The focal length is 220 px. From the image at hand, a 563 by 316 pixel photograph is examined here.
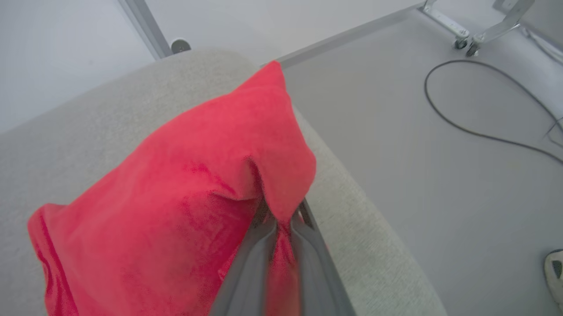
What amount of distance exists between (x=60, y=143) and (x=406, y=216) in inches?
26.13

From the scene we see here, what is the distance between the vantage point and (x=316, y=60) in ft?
2.603

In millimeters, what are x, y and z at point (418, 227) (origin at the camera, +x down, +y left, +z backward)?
(168, -333, -515)

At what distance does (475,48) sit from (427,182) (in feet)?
1.896

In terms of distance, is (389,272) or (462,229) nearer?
(389,272)

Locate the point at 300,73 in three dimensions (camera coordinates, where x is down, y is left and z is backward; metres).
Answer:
(-0.300, -0.071, -0.770)

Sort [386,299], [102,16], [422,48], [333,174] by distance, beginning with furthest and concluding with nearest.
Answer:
[422,48] → [102,16] → [333,174] → [386,299]

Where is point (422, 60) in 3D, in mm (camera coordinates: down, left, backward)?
(-345, -502, -750)

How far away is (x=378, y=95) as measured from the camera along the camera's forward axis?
0.697m

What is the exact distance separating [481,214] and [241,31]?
776 millimetres

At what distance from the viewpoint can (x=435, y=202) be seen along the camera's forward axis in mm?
537

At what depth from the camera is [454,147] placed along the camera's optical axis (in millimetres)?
598

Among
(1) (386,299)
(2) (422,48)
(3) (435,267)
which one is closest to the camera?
(1) (386,299)

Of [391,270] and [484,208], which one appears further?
[484,208]

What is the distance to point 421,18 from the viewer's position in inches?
33.48

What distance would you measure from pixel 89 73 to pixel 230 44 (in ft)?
1.088

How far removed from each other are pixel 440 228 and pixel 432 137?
10.21 inches

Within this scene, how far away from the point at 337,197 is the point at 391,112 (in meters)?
0.558

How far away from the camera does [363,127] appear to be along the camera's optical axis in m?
0.649

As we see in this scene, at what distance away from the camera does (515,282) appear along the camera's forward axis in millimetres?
446

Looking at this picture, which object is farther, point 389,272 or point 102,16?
point 102,16

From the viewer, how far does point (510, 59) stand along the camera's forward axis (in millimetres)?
730

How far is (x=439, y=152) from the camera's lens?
0.595 metres
